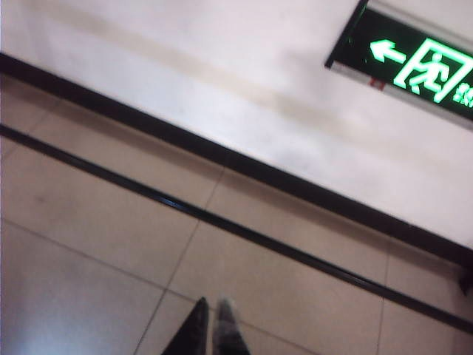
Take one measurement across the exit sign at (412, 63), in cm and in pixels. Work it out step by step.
Actual size ≈ 15.5 cm
Endpoints: (399, 96), (429, 26)
Apparent size = sqrt((429 - 399)^2 + (96 - 26)^2) = 76 px
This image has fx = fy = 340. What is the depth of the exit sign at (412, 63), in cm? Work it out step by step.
Depth = focal length * actual size / apparent size = 340 * 15.5 / 76 = 69.3 cm
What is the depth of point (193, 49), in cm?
82.5
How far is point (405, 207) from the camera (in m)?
1.045
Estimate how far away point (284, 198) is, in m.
1.175
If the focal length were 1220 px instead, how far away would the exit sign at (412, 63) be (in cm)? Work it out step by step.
Depth = focal length * actual size / apparent size = 1220 * 15.5 / 76 = 248.8 cm
